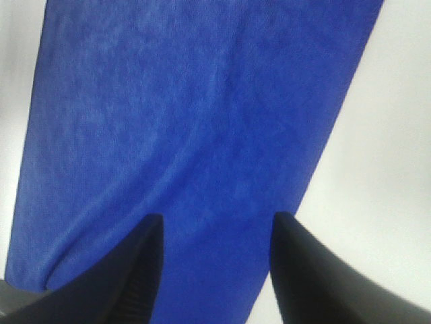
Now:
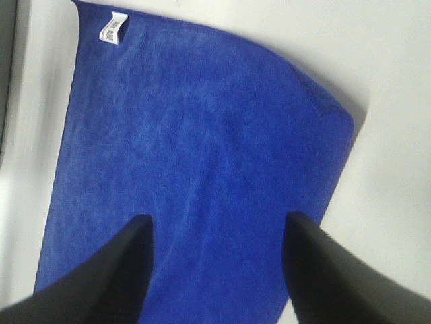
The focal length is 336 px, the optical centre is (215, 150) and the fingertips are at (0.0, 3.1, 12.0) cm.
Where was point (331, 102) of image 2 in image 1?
out of view
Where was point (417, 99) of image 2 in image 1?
out of view
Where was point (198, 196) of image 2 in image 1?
[227, 63]
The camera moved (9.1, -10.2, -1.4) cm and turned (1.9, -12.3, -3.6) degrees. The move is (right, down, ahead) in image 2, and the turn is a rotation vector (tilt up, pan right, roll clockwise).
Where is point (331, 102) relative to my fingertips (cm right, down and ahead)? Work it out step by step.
Match in image 1: out of view, so can't triangulate
Depth by eye: about 23.2 cm
Right of the camera = (x - centre x) * depth / focal length = (331 - 215) * 23.2 / 336 = 8.0 cm
Down from the camera = (y - centre y) * depth / focal length = (102 - 150) * 23.2 / 336 = -3.3 cm
From the fingertips = (right, down, depth) - fingertips = (8.0, -3.3, 23.2) - (0.0, 3.1, 12.0) = (8.0, -6.4, 11.2) cm
Is that point where the fingertips would close? no
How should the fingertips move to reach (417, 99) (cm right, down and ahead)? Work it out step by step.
Match in image 1: out of view, so can't triangulate
Depth by eye: about 20.4 cm
Right of the camera: about 12.1 cm
Down from the camera: about -3.0 cm
From the fingertips = (right, down, depth) - fingertips = (12.1, -3.0, 20.4) - (0.0, 3.1, 12.0) = (12.1, -6.1, 8.4) cm
Is that point where the fingertips would close? no
